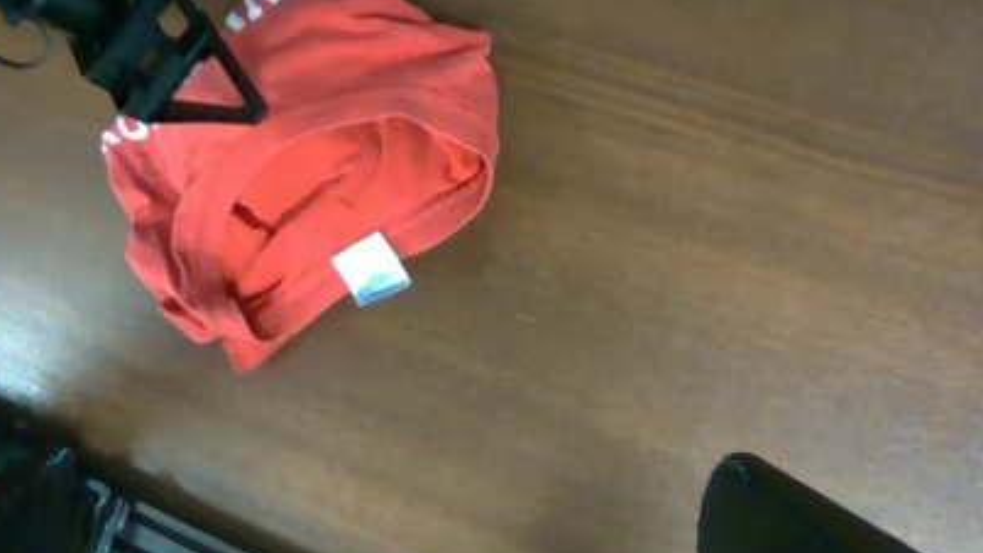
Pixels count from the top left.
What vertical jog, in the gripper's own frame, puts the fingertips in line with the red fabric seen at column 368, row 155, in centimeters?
9.8 cm down.
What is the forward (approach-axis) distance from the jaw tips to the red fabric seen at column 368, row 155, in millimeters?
363 mm.
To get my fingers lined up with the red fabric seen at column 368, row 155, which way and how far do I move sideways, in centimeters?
1.6 cm to the left.
